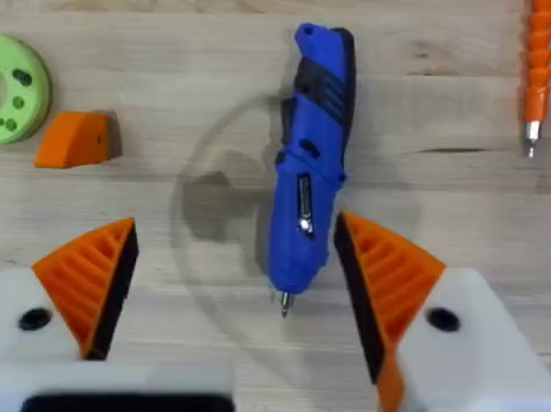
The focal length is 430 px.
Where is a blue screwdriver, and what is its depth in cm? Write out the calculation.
Location: (317, 111)
Endpoints: (296, 294), (326, 28)
Size in pixels = √((326 - 296)² + (294 - 28)²) = 268 px
Physical size ≈ 20.0 cm
Distance from the camera = focal length × physical size / size in pixels = 430 × 20.0 / 268 = 32.1 cm
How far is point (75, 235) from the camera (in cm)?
37.9
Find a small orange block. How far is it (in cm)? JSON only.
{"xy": [75, 139], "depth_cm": 29.6}
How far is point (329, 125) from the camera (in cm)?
31.6
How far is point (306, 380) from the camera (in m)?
0.389
